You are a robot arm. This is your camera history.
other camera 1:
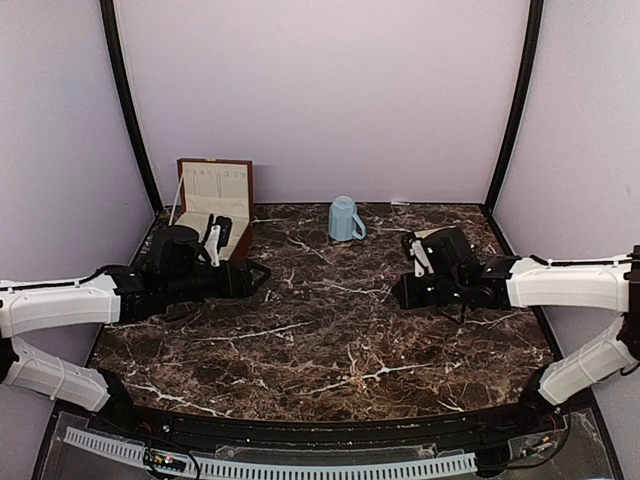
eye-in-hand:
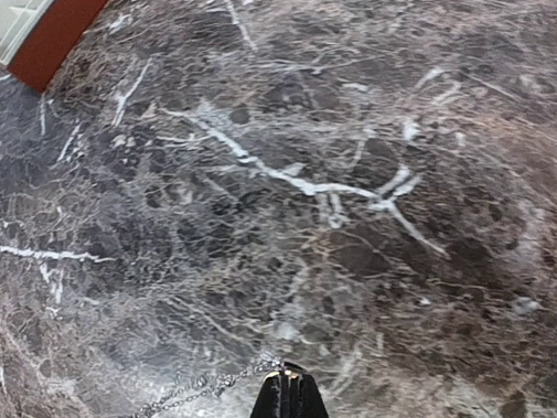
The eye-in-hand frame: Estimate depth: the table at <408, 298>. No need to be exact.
around 19 cm
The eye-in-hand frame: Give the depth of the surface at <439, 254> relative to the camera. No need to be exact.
around 19 cm
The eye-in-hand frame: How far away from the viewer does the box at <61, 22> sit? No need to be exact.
around 34 cm
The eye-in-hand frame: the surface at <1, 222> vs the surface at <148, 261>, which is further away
the surface at <1, 222>
